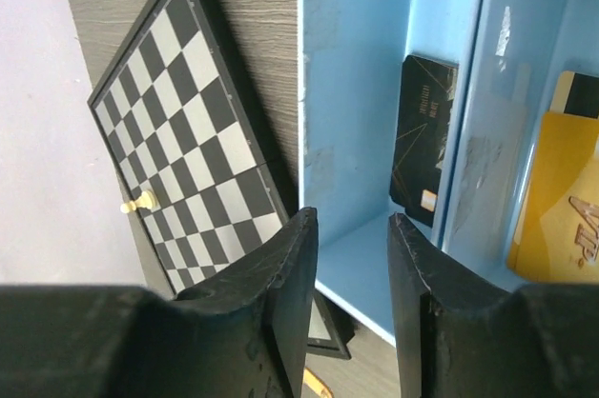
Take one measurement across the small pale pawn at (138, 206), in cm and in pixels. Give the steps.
Physical size ≈ 3.3 cm
Opposite edges: (127, 213), (154, 196)
Size in pixels = sqrt((154 - 127)^2 + (213 - 196)^2) = 32 px
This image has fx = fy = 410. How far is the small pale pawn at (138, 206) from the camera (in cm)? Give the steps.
Distance = focal length * physical size / size in pixels = 410 * 3.3 / 32 = 42.3 cm
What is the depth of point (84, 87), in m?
0.583
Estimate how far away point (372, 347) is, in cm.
31.8
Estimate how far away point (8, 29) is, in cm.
51.0
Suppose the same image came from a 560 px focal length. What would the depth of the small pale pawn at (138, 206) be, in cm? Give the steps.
Distance = focal length * physical size / size in pixels = 560 * 3.3 / 32 = 57.8 cm
